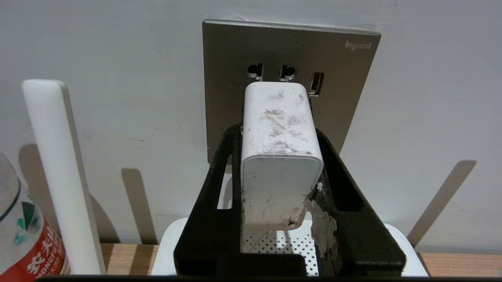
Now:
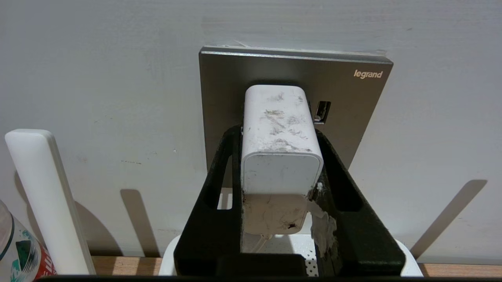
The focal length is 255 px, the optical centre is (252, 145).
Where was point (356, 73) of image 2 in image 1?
[347, 44]
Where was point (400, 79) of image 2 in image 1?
[389, 54]
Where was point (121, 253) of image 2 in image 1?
[119, 241]
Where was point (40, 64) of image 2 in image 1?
[53, 36]
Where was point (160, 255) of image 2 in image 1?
[157, 242]
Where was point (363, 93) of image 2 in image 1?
[354, 64]
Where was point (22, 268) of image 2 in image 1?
[26, 228]
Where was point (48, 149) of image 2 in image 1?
[61, 98]
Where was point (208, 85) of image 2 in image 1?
[210, 56]
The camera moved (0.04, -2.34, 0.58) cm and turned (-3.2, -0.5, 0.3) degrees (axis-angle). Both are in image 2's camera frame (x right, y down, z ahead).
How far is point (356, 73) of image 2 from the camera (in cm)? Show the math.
Same point in image 1: (347, 44)
Lens distortion: small
Corrected for the turn = (347, 44) rotated by (3.2, 0.5, -0.3) degrees = (351, 26)
Shift in y = 26 - 73 = -47 px
Pixels from centre = 26 - 145 = -119 px
Depth = (focal length * move down - pixels from centre * move ahead) / shift = (255 * (-2.34) - (-119) * 0.58) / (-47) = (-596.7 - (-69.02)) / (-47) = -527.68 / (-47) = 11.2 cm
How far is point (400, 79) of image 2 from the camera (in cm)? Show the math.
Same point in image 1: (389, 54)
Lens distortion: small
Corrected for the turn = (389, 54) rotated by (3.2, 0.5, -0.3) degrees = (394, 36)
Shift in y = 36 - 79 = -43 px
Pixels from centre = 36 - 145 = -109 px
Depth = (focal length * move down - pixels from centre * move ahead) / shift = (255 * (-2.34) - (-109) * 0.58) / (-43) = (-596.7 - (-63.22)) / (-43) = -533.48 / (-43) = 12.4 cm
